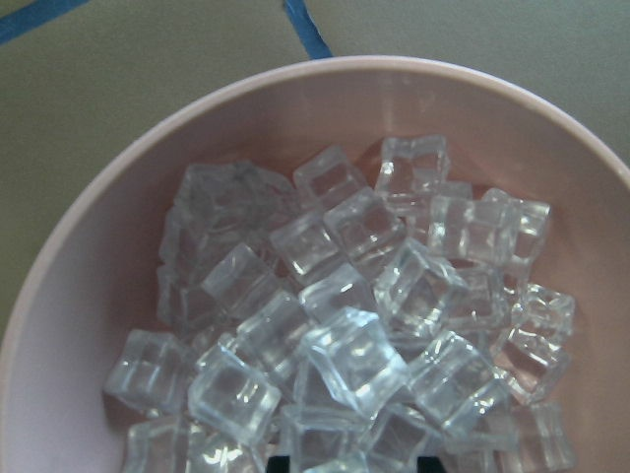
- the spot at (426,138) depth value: 6.3 in.
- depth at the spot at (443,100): 5.3 in.
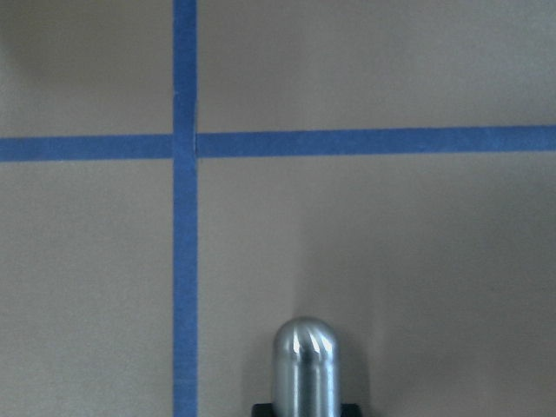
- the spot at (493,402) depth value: 6.0 in.
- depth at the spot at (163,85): 6.4 in.
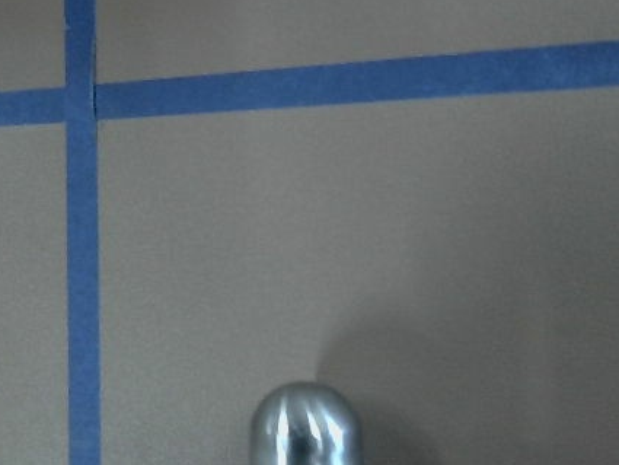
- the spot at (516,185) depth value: 6.0 in.
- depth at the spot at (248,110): 6.6 in.
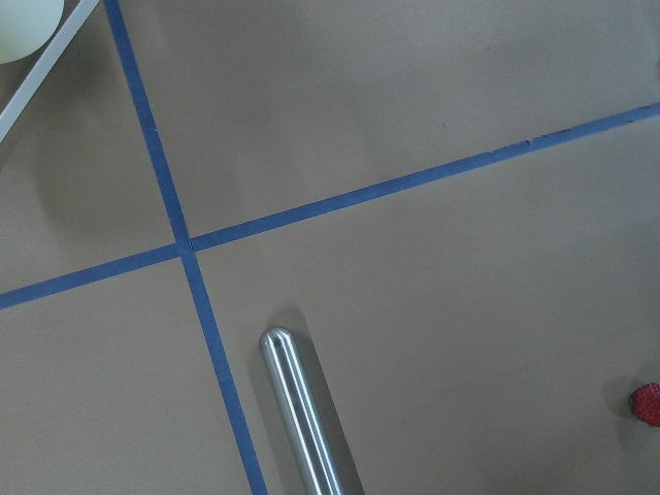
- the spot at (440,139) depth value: 14.0 in.
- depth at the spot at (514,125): 14.3 in.
